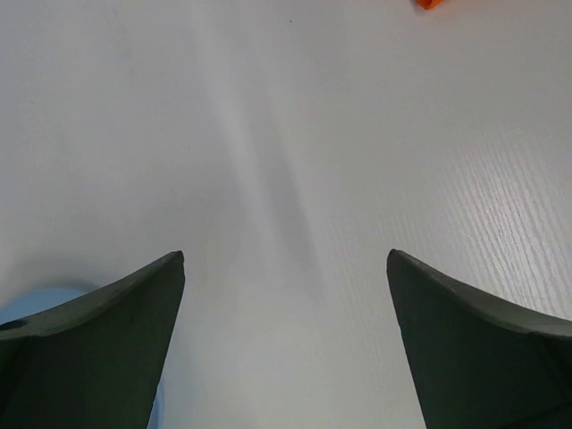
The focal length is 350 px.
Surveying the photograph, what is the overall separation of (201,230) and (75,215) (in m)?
0.131

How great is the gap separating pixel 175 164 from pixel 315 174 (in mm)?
126

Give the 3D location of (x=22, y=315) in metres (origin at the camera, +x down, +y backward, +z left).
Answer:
(0.094, -0.329, 0.254)

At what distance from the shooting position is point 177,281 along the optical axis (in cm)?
13.9

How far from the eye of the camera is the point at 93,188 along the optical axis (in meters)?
0.328

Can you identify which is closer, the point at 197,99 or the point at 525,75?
the point at 525,75

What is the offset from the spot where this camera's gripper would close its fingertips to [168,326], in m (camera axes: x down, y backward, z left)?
(0.023, 0.021, 0.043)

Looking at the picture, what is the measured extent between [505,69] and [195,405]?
38.1cm

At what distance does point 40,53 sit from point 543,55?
43.2 centimetres

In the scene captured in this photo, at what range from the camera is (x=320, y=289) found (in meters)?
0.292

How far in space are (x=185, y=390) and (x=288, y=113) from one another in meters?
0.266

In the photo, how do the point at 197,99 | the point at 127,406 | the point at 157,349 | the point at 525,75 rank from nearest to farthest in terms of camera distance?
the point at 127,406, the point at 157,349, the point at 525,75, the point at 197,99

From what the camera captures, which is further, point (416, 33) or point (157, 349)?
point (416, 33)

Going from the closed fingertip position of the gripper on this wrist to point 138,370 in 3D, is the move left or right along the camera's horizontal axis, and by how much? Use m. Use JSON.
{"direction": "left", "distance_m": 0.043}

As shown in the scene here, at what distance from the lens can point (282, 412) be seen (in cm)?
30.4

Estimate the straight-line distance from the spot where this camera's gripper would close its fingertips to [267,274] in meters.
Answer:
0.154

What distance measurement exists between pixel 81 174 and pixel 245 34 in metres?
0.200

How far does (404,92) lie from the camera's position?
0.270 metres

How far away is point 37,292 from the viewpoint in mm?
324

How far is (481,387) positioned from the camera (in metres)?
0.078

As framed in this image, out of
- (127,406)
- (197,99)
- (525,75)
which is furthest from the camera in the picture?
(197,99)

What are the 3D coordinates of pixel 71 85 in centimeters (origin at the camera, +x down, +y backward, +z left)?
(-12.5, -32.6, 20.6)

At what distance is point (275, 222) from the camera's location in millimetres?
296

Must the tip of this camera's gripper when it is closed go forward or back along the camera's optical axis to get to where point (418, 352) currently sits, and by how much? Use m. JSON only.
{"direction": "back", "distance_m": 0.035}

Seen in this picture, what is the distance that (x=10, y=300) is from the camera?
0.353m

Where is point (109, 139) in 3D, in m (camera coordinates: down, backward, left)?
(-0.072, -0.321, 0.167)

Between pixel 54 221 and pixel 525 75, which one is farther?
pixel 54 221
